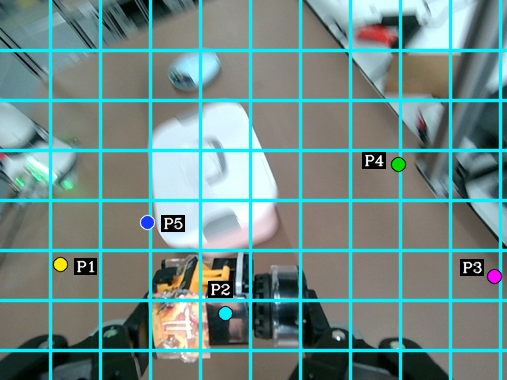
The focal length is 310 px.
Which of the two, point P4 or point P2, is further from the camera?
It's point P4.

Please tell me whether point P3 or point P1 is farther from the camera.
Point P1.

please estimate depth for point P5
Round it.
79 cm from the camera.

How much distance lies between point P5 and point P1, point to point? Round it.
About 26 cm apart.

